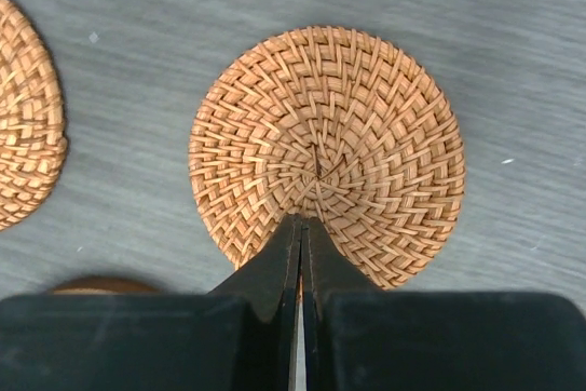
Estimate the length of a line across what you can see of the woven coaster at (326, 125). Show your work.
Real size ~ 9.6 cm
Opposite edges: (191, 134), (464, 172)
Size in the image = sqrt((464 - 191)**2 + (172 - 134)**2) = 276 px
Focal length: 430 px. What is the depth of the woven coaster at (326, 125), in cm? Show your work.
Distance = focal length * real size / size in the image = 430 * 9.6 / 276 = 15.0 cm
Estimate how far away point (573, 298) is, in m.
0.152
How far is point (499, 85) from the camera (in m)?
0.140
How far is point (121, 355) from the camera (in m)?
0.031
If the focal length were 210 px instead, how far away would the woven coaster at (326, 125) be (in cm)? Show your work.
Distance = focal length * real size / size in the image = 210 * 9.6 / 276 = 7.3 cm
